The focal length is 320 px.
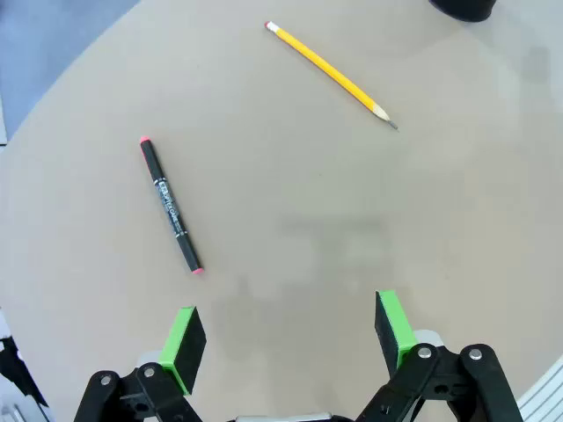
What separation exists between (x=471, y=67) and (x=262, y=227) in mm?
243

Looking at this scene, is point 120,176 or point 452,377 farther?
point 120,176

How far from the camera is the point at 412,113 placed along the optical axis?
244mm

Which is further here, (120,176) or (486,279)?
(120,176)

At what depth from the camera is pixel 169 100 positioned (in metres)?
0.28

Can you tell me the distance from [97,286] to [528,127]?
0.44 m

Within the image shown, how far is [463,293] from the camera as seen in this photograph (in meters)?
0.22

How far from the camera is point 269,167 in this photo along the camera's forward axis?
258 mm

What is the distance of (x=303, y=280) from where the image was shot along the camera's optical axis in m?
0.24

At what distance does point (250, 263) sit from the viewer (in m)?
0.25

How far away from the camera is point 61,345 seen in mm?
278

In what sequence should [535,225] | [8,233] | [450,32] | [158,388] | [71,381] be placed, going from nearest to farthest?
1. [158,388]
2. [535,225]
3. [450,32]
4. [71,381]
5. [8,233]

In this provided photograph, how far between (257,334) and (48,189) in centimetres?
28.7

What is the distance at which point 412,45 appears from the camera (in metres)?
0.25

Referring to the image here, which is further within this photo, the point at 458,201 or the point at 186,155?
the point at 186,155

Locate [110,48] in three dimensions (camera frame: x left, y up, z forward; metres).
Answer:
(0.209, 0.205, 0.305)

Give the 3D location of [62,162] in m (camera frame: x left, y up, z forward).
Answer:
(0.254, 0.066, 0.299)

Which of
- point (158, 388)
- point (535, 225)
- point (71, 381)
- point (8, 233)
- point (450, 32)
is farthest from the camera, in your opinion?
point (8, 233)

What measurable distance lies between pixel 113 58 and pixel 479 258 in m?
0.43

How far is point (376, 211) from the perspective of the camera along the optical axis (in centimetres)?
24.2

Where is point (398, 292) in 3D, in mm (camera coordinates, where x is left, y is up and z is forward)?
(-89, -57, 233)

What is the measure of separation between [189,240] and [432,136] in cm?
22.1

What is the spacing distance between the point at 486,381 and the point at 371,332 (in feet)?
0.55
